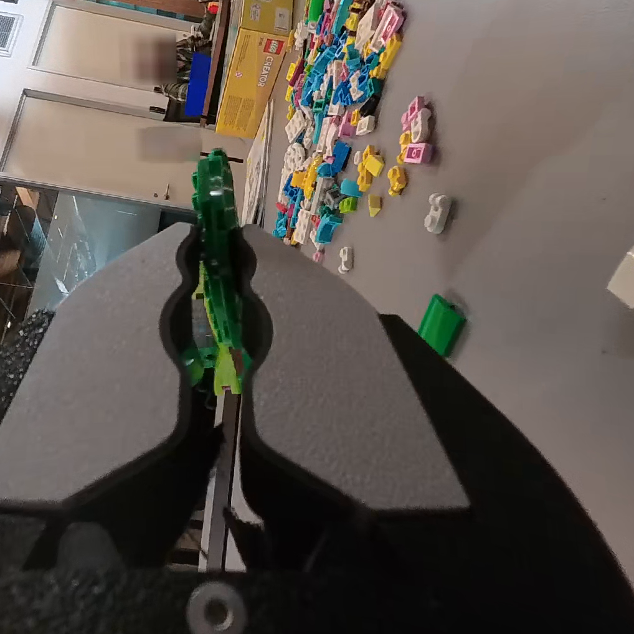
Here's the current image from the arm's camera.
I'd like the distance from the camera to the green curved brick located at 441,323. About 18.2 centimetres
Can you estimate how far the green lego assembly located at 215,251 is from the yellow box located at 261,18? About 53.4 centimetres
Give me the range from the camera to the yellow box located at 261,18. About 54.3 centimetres
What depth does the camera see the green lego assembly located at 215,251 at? About 12.5 centimetres
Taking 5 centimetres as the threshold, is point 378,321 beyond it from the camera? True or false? True
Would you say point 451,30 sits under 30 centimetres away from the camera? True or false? True
